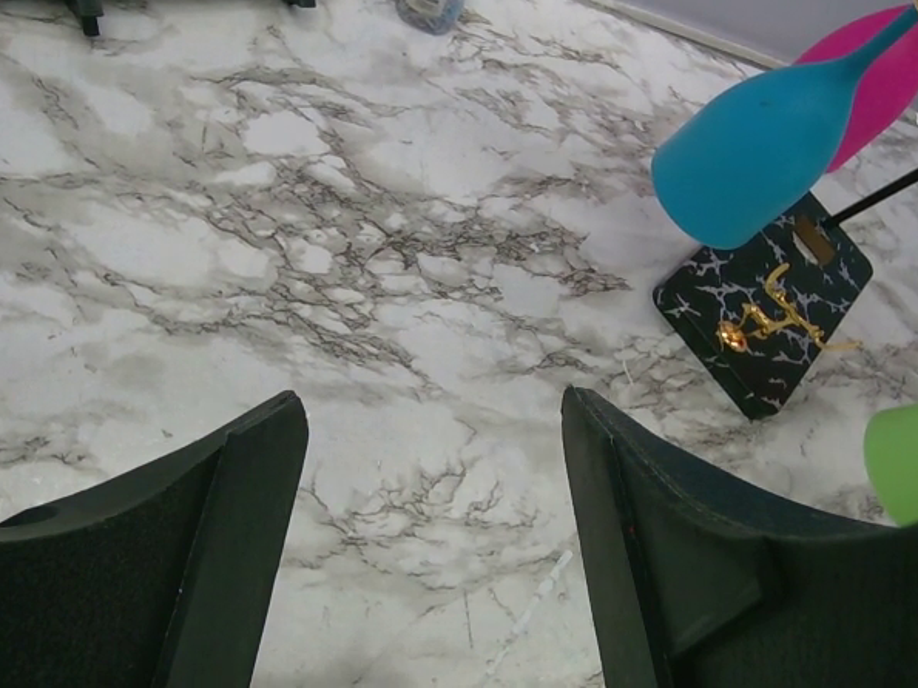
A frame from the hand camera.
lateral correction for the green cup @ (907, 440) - Right.
